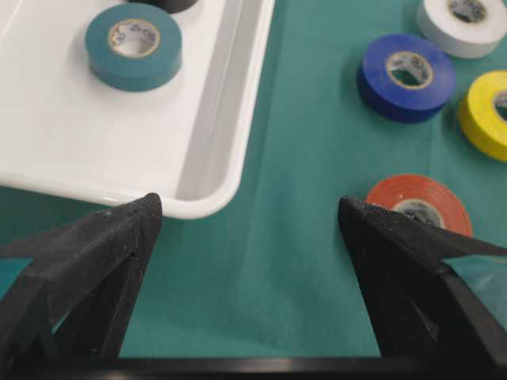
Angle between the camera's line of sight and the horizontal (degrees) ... 63°
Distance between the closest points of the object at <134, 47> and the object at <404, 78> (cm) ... 13.6 cm
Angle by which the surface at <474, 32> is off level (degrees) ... 1°
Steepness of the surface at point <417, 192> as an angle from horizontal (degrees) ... 1°
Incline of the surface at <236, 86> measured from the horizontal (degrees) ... 68°
